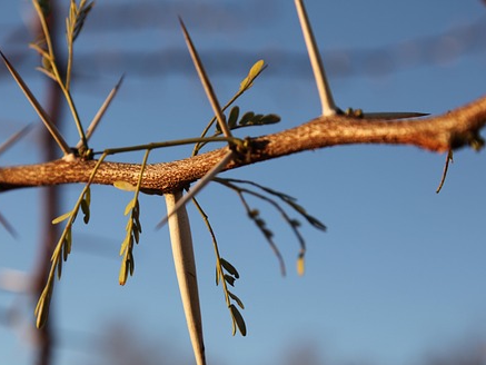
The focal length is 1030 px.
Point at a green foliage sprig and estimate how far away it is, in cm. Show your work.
Location: (65, 247)
Endpoints: (36, 325), (102, 154)
Apparent size = √((102 − 36)² + (325 − 154)²) = 183 px
Real size ≈ 3.8 cm
Distance = focal length × real size ÷ apparent size = 1030 × 3.8 ÷ 183 = 21.4 cm
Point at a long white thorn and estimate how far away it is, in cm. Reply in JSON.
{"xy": [188, 292], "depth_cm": 19.8}
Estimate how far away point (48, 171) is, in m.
0.232
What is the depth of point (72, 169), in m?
0.225
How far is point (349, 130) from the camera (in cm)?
18.2
